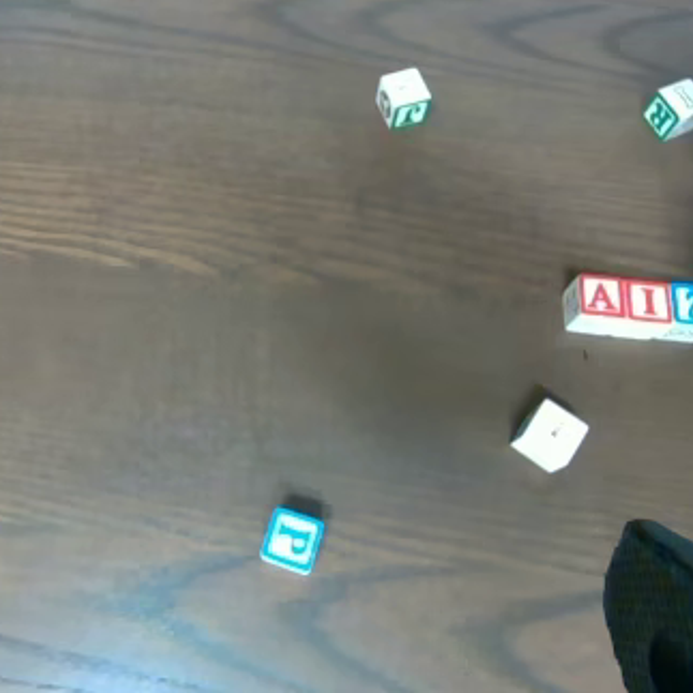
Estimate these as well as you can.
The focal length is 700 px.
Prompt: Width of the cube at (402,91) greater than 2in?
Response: no

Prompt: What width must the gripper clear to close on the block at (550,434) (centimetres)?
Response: 3.4

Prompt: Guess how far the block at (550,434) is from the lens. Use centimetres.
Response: 42.2

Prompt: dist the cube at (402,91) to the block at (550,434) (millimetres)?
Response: 269

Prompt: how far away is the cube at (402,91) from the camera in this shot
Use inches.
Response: 20.5

